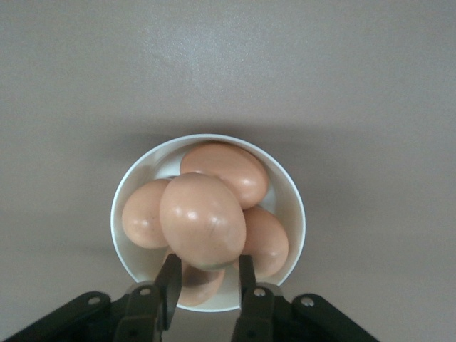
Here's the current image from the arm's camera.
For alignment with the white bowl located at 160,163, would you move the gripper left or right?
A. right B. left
B
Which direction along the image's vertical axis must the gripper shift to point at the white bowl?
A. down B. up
B
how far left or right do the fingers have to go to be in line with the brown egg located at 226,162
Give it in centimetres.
0.9 centimeters right
